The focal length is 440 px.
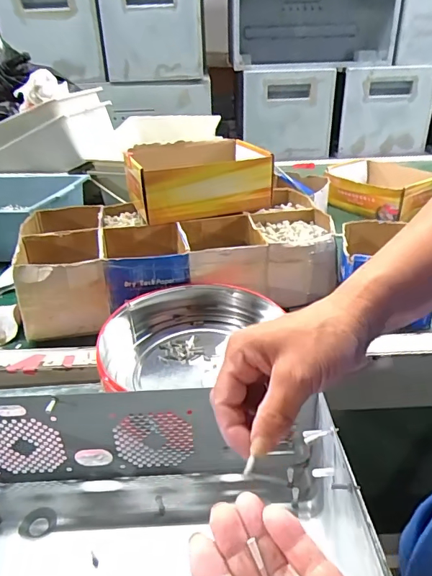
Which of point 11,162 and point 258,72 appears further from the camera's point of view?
point 258,72

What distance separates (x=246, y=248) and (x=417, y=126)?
1.199 m

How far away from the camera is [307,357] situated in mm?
250

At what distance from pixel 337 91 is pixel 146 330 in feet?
4.136

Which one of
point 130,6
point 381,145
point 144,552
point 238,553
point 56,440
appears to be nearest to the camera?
point 238,553

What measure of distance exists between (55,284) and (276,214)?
388 mm

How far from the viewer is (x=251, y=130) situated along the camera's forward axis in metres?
1.550

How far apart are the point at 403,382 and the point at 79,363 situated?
45.1cm

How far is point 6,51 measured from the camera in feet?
3.638

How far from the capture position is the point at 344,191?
107.5cm

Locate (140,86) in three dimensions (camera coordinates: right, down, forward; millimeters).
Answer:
(-247, -664, 1446)

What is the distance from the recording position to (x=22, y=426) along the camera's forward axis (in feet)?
1.341

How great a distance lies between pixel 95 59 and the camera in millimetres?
1429

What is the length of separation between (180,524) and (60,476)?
0.440 ft

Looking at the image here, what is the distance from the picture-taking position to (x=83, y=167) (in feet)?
3.561

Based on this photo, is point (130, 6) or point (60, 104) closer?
point (60, 104)

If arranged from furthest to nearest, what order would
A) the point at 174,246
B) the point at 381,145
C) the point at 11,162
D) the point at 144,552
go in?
1. the point at 381,145
2. the point at 11,162
3. the point at 174,246
4. the point at 144,552

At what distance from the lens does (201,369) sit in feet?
1.914

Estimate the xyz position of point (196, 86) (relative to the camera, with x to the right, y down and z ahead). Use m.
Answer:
(-0.066, -0.678, 1.477)

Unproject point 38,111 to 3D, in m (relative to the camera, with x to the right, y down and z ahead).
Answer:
(-0.412, -0.409, 1.022)

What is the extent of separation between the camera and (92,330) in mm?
661

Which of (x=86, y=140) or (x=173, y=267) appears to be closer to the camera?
(x=173, y=267)

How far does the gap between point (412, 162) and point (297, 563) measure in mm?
1554
